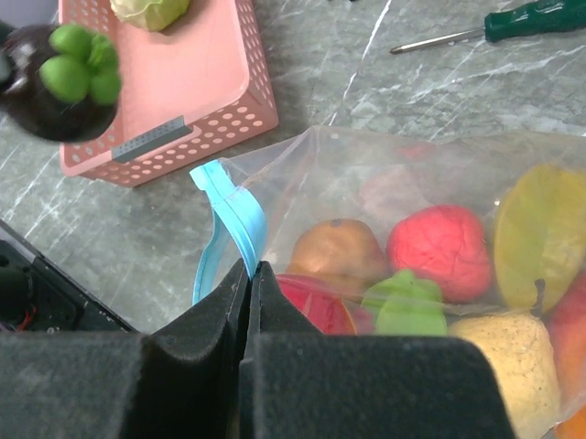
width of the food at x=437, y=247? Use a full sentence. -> The food at x=437, y=247 has a width of 56 mm.
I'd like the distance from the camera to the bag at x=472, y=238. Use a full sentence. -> Looking through the camera, the bag at x=472, y=238 is about 240 mm away.
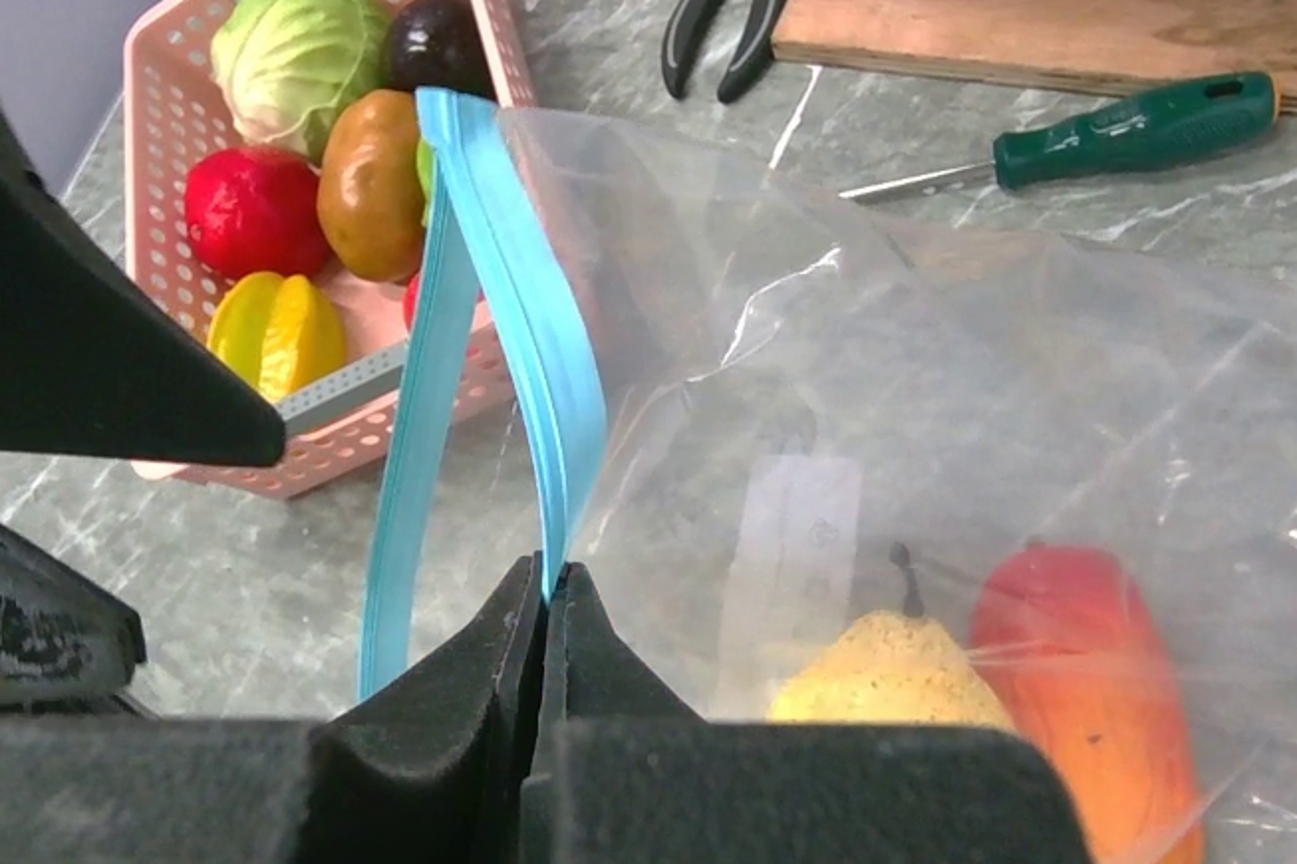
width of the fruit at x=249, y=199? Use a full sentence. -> The fruit at x=249, y=199 has a width of 64 mm.
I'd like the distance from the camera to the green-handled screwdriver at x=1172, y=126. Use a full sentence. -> Looking through the camera, the green-handled screwdriver at x=1172, y=126 is about 298 mm away.
